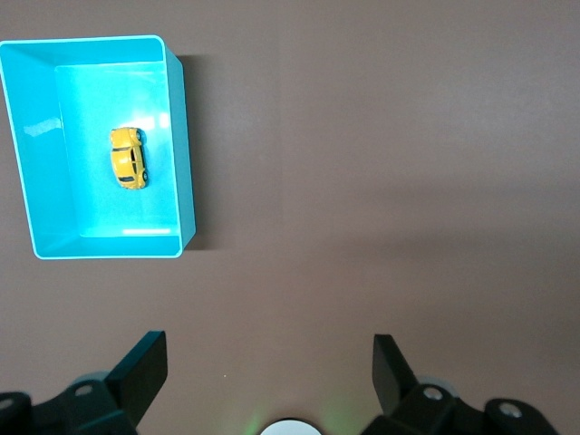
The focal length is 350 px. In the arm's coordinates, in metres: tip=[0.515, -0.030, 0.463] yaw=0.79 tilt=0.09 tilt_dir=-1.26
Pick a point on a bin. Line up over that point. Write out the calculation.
Bin: at (176, 145)
Going straight down, the gripper lands at: (297, 213)
Error right in the picture: about -0.183 m
Error up in the picture: about 0.119 m
Picture right, in the arm's axes = (cos(yaw), sin(yaw)) = (cos(0.79), sin(0.79)) = (0.704, 0.710)
Picture up, in the arm's axes = (-sin(yaw), cos(yaw)) = (-0.710, 0.704)
Move = error right * picture right + error up * picture up = -0.183 * (0.704, 0.710) + 0.119 * (-0.710, 0.704) = (-0.213, -0.046) m
New position = tip + move = (0.515, -0.030) + (-0.213, -0.046) = (0.302, -0.076) m
Length of the move = sqrt((-0.213)^2 + (-0.046)^2) = 0.218 m
Lined up before the move (within 0.02 m)? 0.218 >= 0.02, so no
